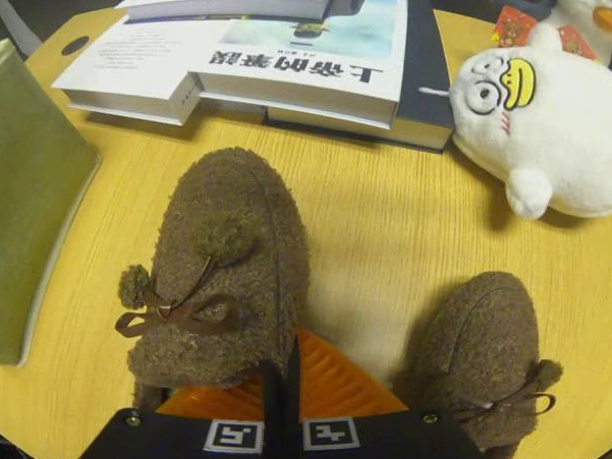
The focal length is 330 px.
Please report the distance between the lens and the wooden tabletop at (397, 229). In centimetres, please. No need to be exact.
24 cm

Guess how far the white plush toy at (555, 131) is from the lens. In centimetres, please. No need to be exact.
17 cm

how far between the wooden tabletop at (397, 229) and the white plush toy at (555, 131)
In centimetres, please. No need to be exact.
14 cm

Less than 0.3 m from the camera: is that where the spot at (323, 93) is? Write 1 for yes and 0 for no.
1

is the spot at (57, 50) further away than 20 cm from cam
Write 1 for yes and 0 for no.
1

